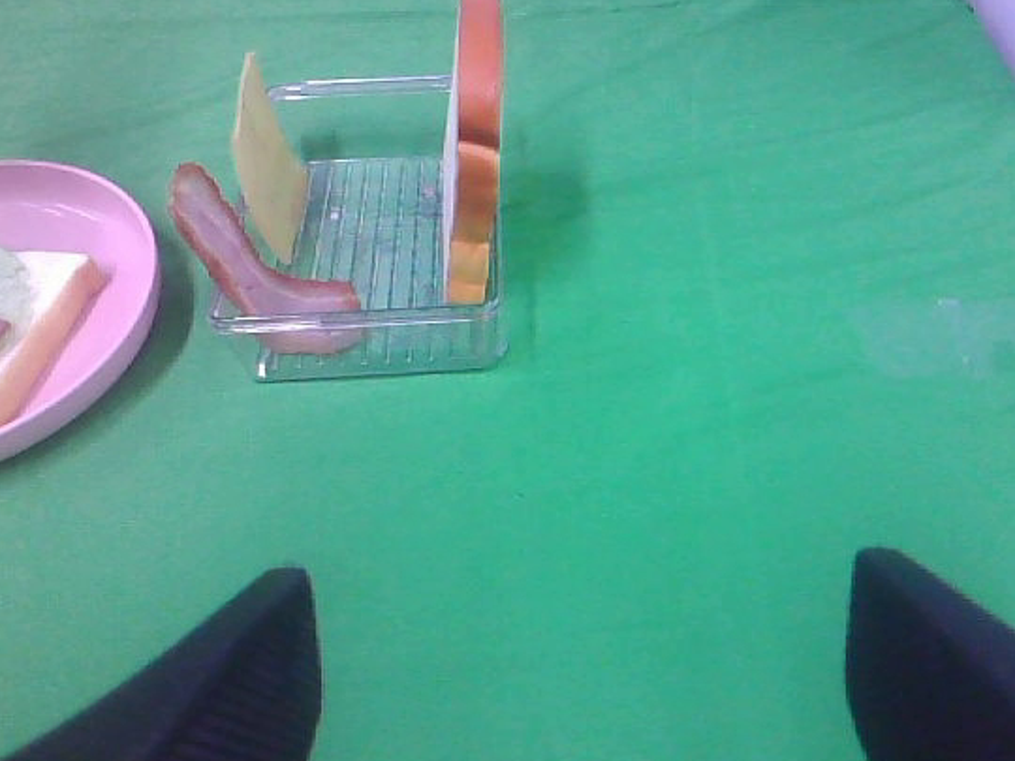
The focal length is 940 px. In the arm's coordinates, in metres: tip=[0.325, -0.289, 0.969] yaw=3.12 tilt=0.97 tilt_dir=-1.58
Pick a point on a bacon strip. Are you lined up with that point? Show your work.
Bacon strip: at (260, 290)
Spot straight below the gripper: below the picture
Error right in the picture ≈ -0.148 m
Error up in the picture ≈ 0.255 m
Picture right, in the arm's axes = (cos(yaw), sin(yaw)) = (cos(3.12), sin(3.12)) = (-1.000, 0.022)
Picture up, in the arm's axes = (-sin(yaw), cos(yaw)) = (-0.022, -1.000)
Move = error right × picture right + error up × picture up = -0.148 × (-1.000, 0.022) + 0.255 × (-0.022, -1.000) = (0.142, -0.258) m
Target = tip + move = (0.325, -0.289) + (0.142, -0.258) = (0.467, -0.547) m
Distance to move = √(0.142² + (-0.258)²) = 0.294 m
Lined up (within 0.02 m)? 0.294 ≥ 0.02, so no
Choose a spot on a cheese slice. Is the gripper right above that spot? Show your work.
Cheese slice: at (64, 280)
Spot straight below the gripper: below the picture
Error right in the picture ≈ -0.252 m
Error up in the picture ≈ 0.274 m
Picture right, in the arm's axes = (cos(yaw), sin(yaw)) = (cos(3.12), sin(3.12)) = (-1.000, 0.022)
Picture up, in the arm's axes = (-sin(yaw), cos(yaw)) = (-0.022, -1.000)
Move = error right × picture right + error up × picture up = -0.252 × (-1.000, 0.022) + 0.274 × (-0.022, -1.000) = (0.246, -0.280) m
Target = tip + move = (0.325, -0.289) + (0.246, -0.280) = (0.571, -0.569) m
Distance to move = √(0.246² + (-0.280)²) = 0.373 m
Lined up (within 0.02 m)? 0.373 ≥ 0.02, so no
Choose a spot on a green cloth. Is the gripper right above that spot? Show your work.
Green cloth: at (824, 310)
Spot straight below the gripper: below the picture
Error right in the picture ≈ 0.134 m
Error up in the picture ≈ 0.263 m
Picture right, in the arm's axes = (cos(yaw), sin(yaw)) = (cos(3.12), sin(3.12)) = (-1.000, 0.022)
Picture up, in the arm's axes = (-sin(yaw), cos(yaw)) = (-0.022, -1.000)
Move = error right × picture right + error up × picture up = 0.134 × (-1.000, 0.022) + 0.263 × (-0.022, -1.000) = (-0.140, -0.260) m
Target = tip + move = (0.325, -0.289) + (-0.140, -0.260) = (0.185, -0.549) m
Distance to move = √((-0.140)² + (-0.260)²) = 0.295 m
Lined up (within 0.02 m)? 0.295 ≥ 0.02, so no
